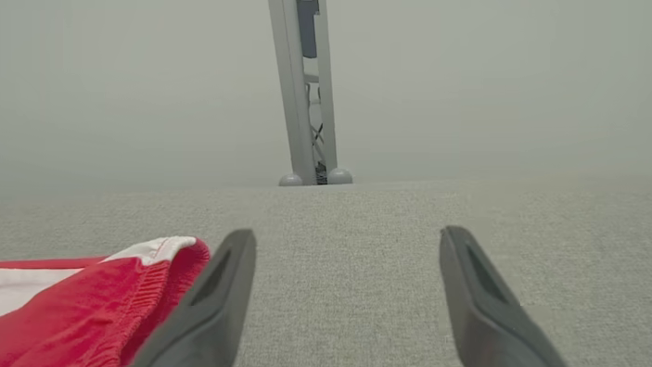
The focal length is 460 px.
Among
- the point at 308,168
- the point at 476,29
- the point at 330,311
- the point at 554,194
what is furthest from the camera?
the point at 308,168

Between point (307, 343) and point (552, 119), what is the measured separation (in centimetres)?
57.4

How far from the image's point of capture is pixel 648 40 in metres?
0.598

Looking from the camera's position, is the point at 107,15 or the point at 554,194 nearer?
the point at 554,194

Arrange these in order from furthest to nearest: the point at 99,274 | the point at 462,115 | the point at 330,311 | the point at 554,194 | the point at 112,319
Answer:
the point at 462,115
the point at 554,194
the point at 330,311
the point at 99,274
the point at 112,319

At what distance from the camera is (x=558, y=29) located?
60.1cm

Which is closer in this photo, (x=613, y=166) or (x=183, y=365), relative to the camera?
(x=183, y=365)

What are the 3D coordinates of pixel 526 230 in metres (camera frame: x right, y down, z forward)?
(0.143, 0.034, 0.319)

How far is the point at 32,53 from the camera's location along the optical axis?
2.106 ft

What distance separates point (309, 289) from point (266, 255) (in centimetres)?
4.8

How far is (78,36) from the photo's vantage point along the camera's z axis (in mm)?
631

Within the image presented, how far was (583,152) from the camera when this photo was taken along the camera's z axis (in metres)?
0.680

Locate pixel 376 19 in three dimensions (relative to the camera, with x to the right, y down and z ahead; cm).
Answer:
(6.6, -21.8, 61.5)

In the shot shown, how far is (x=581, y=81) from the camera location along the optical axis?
63.0 centimetres

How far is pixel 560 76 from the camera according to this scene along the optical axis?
0.630 meters

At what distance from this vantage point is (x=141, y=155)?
0.709 m

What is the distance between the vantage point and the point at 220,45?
2.076 feet

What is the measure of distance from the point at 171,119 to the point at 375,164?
31.3 centimetres

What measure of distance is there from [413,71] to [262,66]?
0.689 feet

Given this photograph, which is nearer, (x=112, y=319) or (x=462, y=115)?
(x=112, y=319)

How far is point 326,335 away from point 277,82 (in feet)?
1.577

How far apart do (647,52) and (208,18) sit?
596mm

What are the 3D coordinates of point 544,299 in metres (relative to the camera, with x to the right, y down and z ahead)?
(0.124, 0.066, 0.252)
